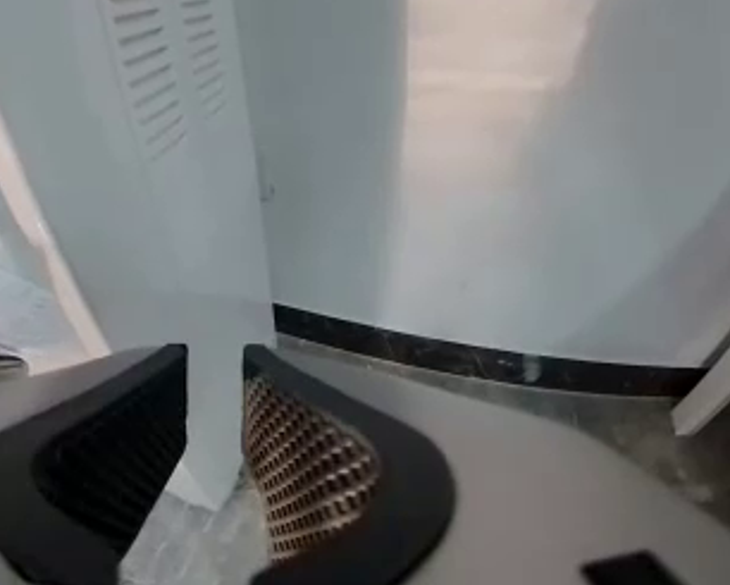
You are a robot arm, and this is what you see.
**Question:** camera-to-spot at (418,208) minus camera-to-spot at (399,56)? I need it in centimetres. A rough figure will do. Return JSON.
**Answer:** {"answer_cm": 13}

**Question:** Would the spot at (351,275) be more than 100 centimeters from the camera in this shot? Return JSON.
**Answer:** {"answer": false}

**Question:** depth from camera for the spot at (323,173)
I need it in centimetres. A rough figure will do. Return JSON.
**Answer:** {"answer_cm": 43}

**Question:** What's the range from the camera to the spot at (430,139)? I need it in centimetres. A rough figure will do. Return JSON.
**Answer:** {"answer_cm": 40}

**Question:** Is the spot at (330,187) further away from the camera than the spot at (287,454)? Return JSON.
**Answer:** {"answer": true}

